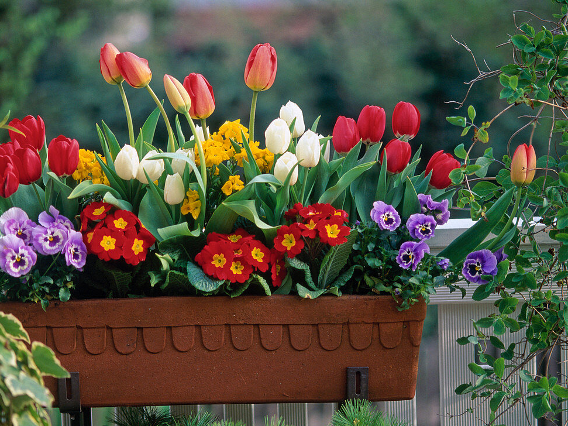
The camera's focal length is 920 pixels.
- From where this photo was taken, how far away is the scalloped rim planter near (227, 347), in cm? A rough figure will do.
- 124cm
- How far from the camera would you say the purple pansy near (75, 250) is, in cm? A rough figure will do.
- 121cm
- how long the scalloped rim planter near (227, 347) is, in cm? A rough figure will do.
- 56cm
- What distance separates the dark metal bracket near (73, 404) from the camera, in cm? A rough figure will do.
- 124cm
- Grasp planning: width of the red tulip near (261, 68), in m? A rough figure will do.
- 0.04m
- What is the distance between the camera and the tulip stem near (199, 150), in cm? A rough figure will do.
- 122cm
